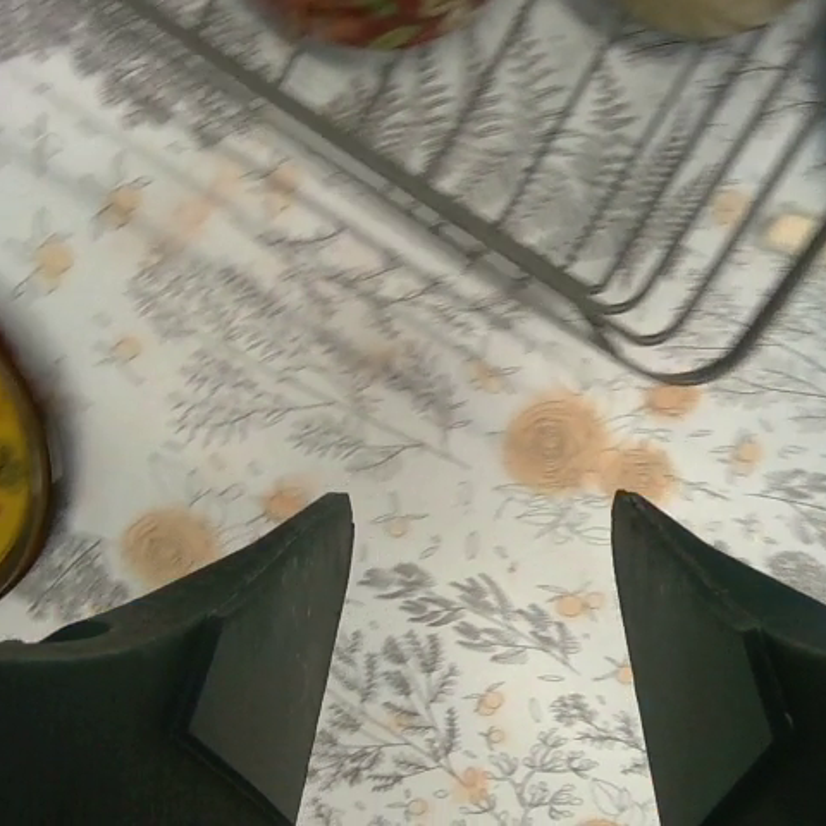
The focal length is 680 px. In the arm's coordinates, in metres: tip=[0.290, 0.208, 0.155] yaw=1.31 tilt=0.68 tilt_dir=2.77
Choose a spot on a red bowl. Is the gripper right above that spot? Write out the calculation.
Red bowl: pixel (367, 24)
Spot straight below the gripper: (455, 401)
Gap right in the picture ≈ -0.030 m
Gap up in the picture ≈ 0.131 m
Picture right, in the arm's axes = (cos(yaw), sin(yaw)) = (cos(1.31), sin(1.31)) = (0.258, 0.966)
Picture up, in the arm's axes = (-sin(yaw), cos(yaw)) = (-0.966, 0.258)
Move = gap right × picture right + gap up × picture up = -0.030 × (0.258, 0.966) + 0.131 × (-0.966, 0.258) = (-0.134, 0.005) m
Goal = tip + move = (0.290, 0.208) + (-0.134, 0.005) = (0.156, 0.213) m
Length of the move = √((-0.134)² + 0.005²) = 0.134 m
Lined up (within 0.02 m)? 0.134 ≥ 0.02, so no
